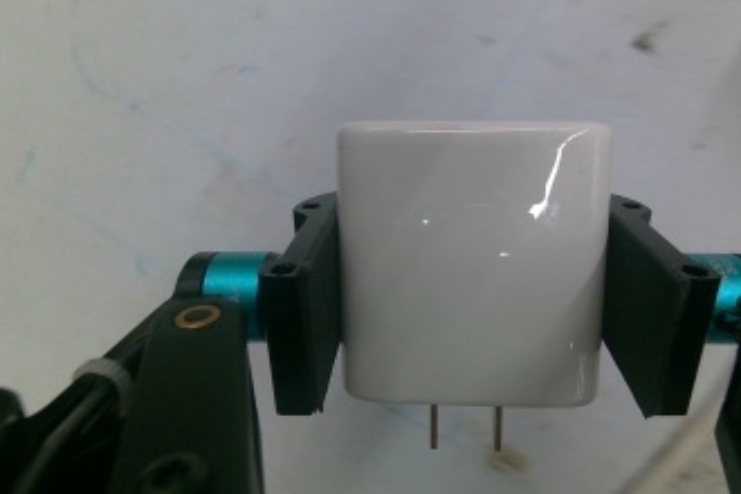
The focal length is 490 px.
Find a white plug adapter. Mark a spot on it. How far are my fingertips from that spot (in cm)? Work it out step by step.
Where the fingertips would meet: pixel (463, 257), depth ≈ 11.4 cm
White plug adapter: pixel (472, 198), depth ≈ 8.5 cm
Ahead = object depth - fingertip depth = 8.5 - 11.4 = -2.9 cm
Right of the fingertips ≈ -0.1 cm
Down from the fingertips ≈ -1.2 cm
Total distance = sqrt(ahead^2 + right^2 + down^2) = sqrt((-2.9)^2 + (-0.1)^2 + (-1.2)^2) = 3.1 cm
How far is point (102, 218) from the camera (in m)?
0.204
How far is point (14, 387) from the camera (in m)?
0.209
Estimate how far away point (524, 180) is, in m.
0.085
